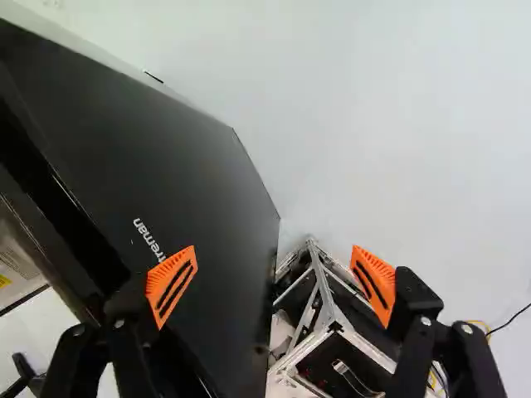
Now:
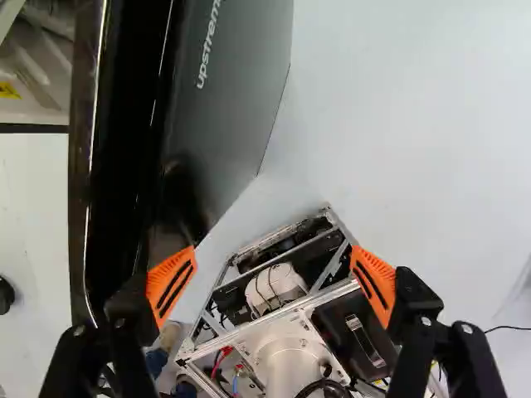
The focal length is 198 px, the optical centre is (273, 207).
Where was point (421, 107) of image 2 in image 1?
[362, 124]
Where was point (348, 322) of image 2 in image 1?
[335, 368]
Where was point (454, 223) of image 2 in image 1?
[441, 214]
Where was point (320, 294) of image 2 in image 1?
[294, 353]
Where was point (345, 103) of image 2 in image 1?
[292, 144]
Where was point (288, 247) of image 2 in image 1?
[287, 285]
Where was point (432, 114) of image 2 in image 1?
[375, 125]
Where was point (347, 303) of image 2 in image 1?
[328, 350]
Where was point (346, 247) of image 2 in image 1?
[316, 292]
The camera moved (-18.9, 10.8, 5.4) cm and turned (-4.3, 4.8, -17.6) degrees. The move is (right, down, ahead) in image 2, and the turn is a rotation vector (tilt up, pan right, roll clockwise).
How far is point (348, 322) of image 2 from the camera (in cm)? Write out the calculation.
In image 1: (335, 368)
Lens distortion: small
Corrected for the turn = (335, 368) rotated by (4.3, -4.8, 17.6) degrees = (269, 351)
Disparity in x = 269 - 348 = -79 px
Pixels from centre = 269 - 273 = -4 px
Depth = (focal length * move right - pixels from centre * move ahead) / disparity = (198 * (-18.9) - (-4) * 5.4) / (-79) = (-3742.2 - (-21.6)) / (-79) = -3720.6 / (-79) = 47.1 cm
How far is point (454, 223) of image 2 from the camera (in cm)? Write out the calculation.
In image 1: (441, 214)
Lens distortion: small
Corrected for the turn = (441, 214) rotated by (4.3, -4.8, 17.6) degrees = (406, 244)
Disparity in x = 406 - 454 = -48 px
Pixels from centre = 406 - 273 = 133 px
Depth = (focal length * move right - pixels from centre * move ahead) / disparity = (198 * (-18.9) - 133 * 5.4) / (-48) = (-3742.2 - 718.2) / (-48) = -4460.4 / (-48) = 92.9 cm
